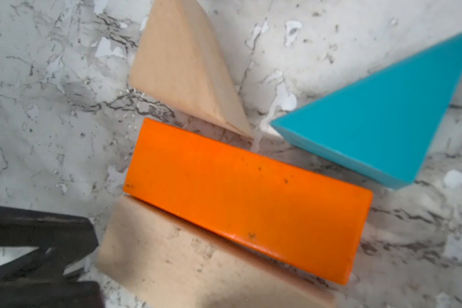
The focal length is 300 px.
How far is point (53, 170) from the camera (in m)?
0.142
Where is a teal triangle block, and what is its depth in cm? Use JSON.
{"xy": [369, 126], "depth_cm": 7.6}
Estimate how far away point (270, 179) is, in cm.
9.5
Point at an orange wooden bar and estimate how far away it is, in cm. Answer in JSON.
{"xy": [282, 210], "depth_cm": 9.3}
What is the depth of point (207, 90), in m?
0.092
